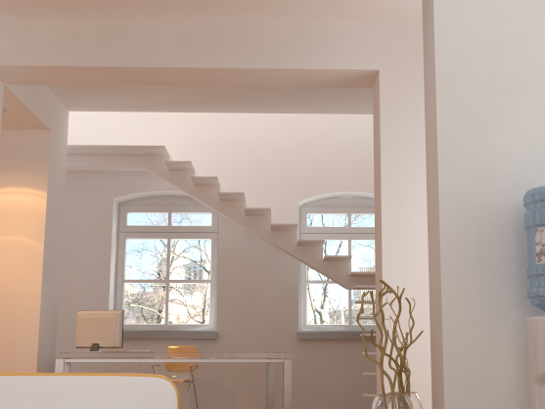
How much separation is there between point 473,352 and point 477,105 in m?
1.24

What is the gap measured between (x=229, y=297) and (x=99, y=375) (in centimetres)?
752

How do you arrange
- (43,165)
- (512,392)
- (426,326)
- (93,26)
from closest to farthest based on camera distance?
(512,392)
(426,326)
(93,26)
(43,165)

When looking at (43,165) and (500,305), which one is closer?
(500,305)

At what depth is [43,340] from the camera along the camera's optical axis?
347 inches

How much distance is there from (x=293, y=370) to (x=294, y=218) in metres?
1.84

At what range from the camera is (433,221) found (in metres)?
4.42

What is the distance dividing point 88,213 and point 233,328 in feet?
7.46

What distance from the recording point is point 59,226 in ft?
30.7

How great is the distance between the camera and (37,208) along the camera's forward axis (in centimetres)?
885

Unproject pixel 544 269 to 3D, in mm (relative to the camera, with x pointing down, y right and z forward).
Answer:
(291, 1218, 3844)

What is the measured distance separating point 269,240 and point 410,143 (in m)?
3.50

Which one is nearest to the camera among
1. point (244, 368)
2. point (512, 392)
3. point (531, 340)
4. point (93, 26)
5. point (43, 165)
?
point (531, 340)

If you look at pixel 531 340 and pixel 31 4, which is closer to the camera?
pixel 531 340

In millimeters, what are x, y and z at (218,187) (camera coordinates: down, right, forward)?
(-200, -624, 10143)

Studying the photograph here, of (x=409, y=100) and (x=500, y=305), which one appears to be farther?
(x=409, y=100)

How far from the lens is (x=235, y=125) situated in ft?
35.9

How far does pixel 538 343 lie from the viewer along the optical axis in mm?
3809

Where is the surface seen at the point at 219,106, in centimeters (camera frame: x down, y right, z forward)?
(-107, -57, 946)

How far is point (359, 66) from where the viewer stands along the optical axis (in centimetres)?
696

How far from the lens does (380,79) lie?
694 cm

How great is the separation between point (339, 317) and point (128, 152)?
4324mm

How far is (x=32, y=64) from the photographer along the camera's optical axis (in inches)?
275
